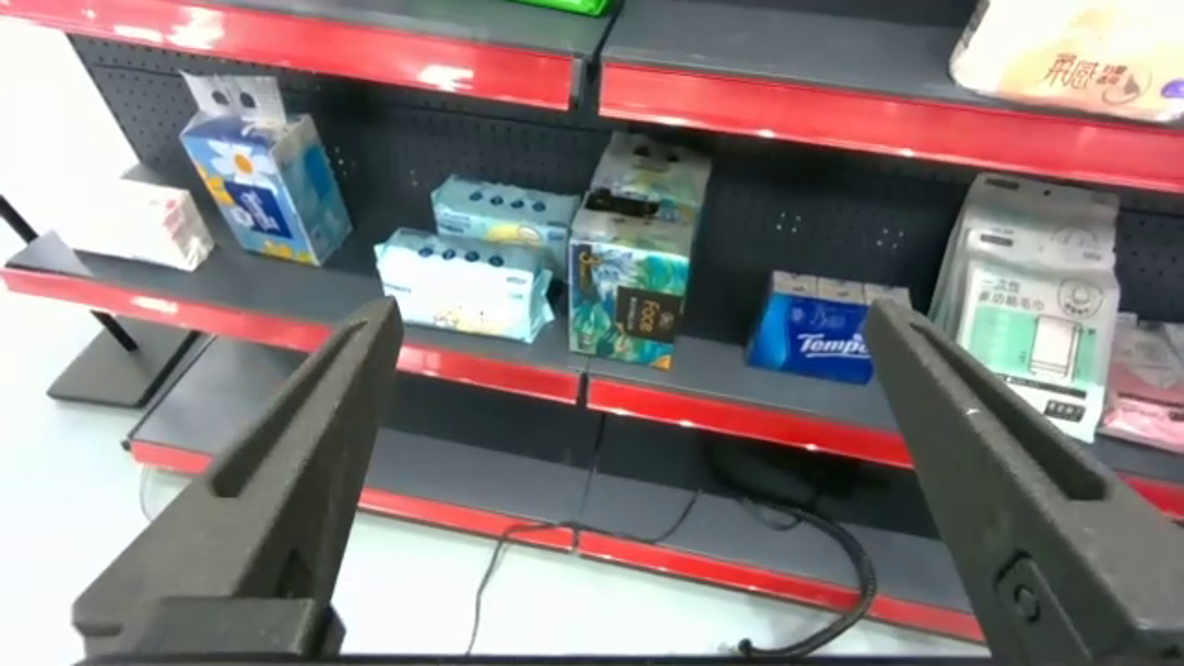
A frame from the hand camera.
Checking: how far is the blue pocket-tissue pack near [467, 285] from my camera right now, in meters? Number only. 0.73
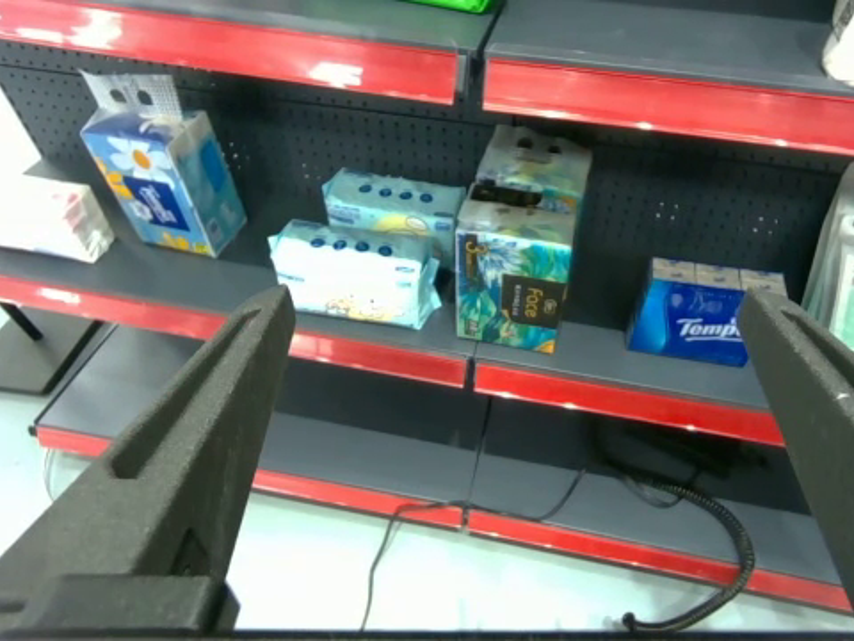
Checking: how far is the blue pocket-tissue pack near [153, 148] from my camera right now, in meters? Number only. 0.72
